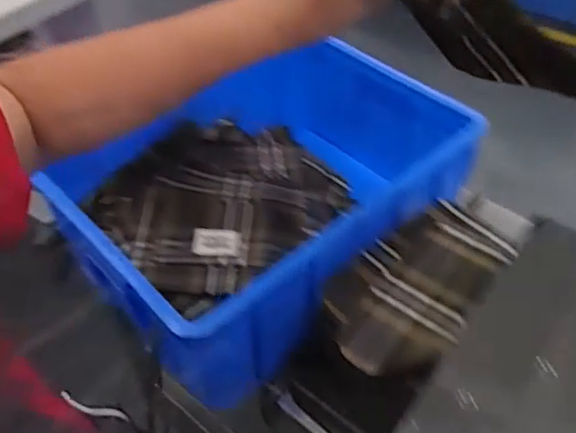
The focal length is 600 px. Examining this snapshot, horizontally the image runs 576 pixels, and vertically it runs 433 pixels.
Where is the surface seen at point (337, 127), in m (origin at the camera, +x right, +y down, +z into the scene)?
(0.085, -0.152, 1.031)

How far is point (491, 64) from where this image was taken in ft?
1.713

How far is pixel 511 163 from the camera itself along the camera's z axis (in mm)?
1841

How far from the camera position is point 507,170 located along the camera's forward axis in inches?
71.54

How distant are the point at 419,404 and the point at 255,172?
26.70 inches

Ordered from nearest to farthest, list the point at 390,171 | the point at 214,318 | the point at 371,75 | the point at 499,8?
the point at 499,8 < the point at 214,318 < the point at 371,75 < the point at 390,171

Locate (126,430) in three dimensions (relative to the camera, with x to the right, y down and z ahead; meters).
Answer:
(-0.140, 0.185, 0.523)

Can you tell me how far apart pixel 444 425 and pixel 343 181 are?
0.719 m

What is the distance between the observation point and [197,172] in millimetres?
933

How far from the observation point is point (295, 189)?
97.4cm

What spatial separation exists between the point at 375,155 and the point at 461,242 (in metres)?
0.335

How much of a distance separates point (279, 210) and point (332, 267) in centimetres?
22.4

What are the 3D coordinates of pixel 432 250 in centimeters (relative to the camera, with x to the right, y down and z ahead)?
(17.4, 4.1, 73.0)

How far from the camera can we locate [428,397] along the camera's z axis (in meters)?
0.344

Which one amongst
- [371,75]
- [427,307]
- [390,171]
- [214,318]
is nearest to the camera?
[214,318]

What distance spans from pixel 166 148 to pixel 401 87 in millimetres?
367

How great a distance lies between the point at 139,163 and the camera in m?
0.871

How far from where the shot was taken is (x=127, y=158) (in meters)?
0.857

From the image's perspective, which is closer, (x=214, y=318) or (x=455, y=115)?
(x=214, y=318)

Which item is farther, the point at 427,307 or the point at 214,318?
the point at 427,307

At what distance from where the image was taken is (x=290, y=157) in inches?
40.18

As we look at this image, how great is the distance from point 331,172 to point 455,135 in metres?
0.253

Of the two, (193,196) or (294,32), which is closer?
(294,32)
